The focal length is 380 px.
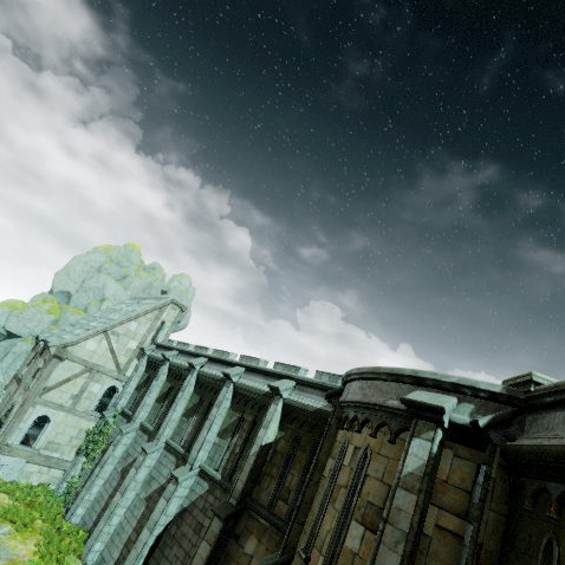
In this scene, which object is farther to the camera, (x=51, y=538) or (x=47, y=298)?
(x=47, y=298)

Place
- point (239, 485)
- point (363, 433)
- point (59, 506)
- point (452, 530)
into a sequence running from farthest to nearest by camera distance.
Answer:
point (59, 506)
point (239, 485)
point (363, 433)
point (452, 530)

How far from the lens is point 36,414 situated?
74.4 feet

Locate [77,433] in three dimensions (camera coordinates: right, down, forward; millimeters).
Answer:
(-12272, 9239, 23826)

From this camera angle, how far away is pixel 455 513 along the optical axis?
18.7 feet

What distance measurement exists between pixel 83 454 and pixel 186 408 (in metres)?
8.86

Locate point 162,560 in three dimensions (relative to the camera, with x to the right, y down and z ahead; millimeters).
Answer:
(-4340, 10263, 13826)

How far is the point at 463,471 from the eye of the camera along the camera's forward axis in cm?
594

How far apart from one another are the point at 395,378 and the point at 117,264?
4162cm

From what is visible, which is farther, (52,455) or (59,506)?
(52,455)

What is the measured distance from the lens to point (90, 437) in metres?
23.3

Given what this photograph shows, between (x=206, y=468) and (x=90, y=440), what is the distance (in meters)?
11.7

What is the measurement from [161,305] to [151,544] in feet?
50.7

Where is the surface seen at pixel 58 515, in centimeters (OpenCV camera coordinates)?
(-1083, 1149, 1907)

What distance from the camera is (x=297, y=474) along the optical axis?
1202 centimetres

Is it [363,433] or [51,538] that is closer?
[363,433]

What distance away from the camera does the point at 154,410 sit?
21537 millimetres

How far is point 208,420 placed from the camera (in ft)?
54.1

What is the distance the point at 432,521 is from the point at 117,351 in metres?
23.5

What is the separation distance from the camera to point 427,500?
5.95 m

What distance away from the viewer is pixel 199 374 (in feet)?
64.3

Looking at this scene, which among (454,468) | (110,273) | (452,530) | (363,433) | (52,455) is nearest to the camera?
(452,530)

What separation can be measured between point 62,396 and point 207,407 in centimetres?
1101
